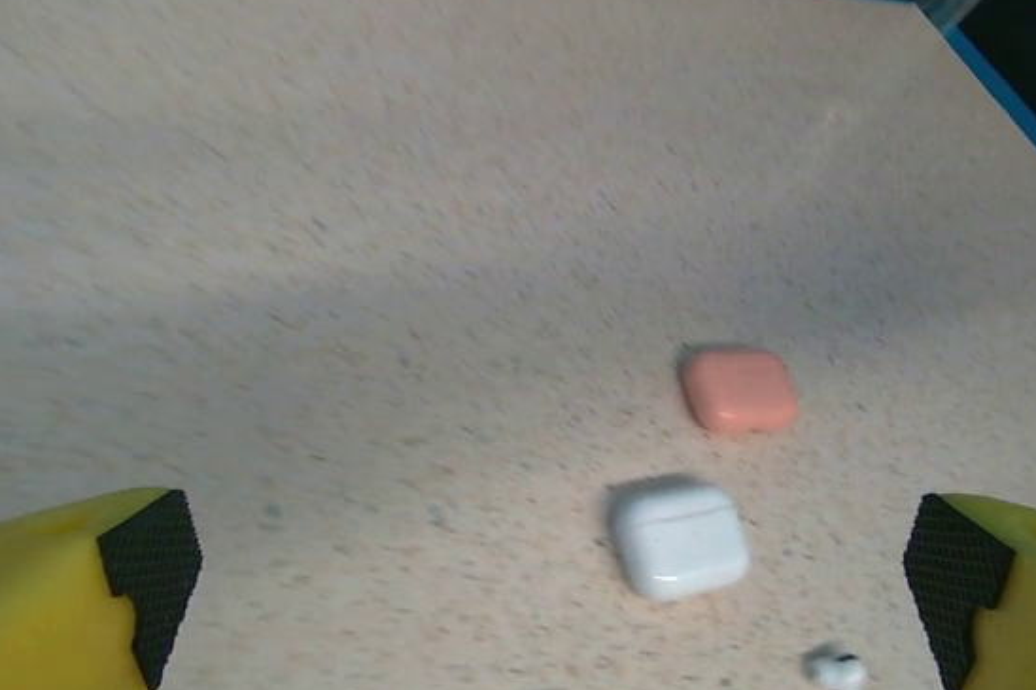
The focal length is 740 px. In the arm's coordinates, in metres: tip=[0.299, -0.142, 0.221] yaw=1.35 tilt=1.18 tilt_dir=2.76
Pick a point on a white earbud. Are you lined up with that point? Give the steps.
White earbud: at (832, 668)
Where the gripper would land, going straight down: below the image
Error right in the image: about 0.203 m
Error up in the image: about 0.030 m
Image right, in the arm's axes = (cos(yaw), sin(yaw)) = (cos(1.35), sin(1.35)) = (0.219, 0.976)
Image up, in the arm's axes = (-sin(yaw), cos(yaw)) = (-0.976, 0.219)
Move = error right * image right + error up * image up = 0.203 * (0.219, 0.976) + 0.030 * (-0.976, 0.219) = (0.015, 0.205) m
Goal = tip + move = (0.299, -0.142) + (0.015, 0.205) = (0.314, 0.063) m
Length of the move = sqrt(0.015^2 + 0.205^2) = 0.206 m
Lined up (within 0.02 m)? 0.206 >= 0.02, so no
